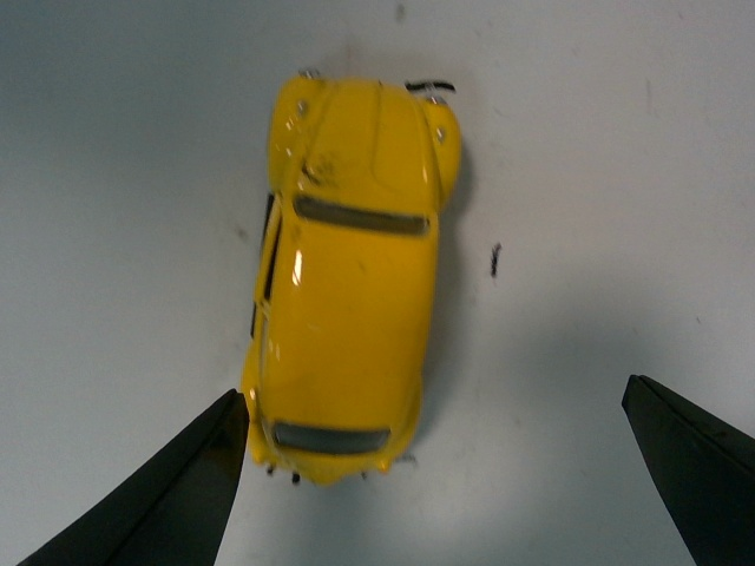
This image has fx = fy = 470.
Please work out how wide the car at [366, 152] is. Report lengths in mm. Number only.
39
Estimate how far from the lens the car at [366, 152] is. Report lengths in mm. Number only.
105
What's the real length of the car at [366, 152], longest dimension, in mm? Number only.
96
